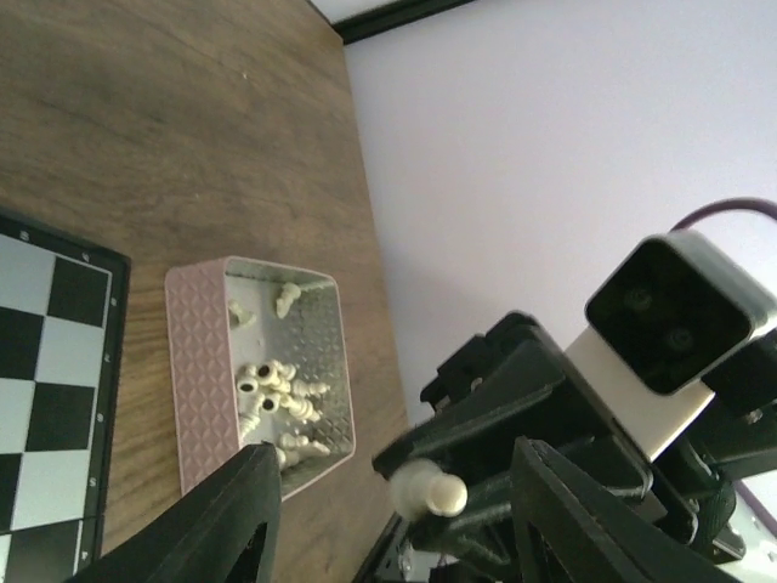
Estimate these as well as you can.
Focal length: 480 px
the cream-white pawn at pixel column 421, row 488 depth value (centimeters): 11.8
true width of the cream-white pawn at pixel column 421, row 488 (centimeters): 1.4
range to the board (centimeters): 24.0
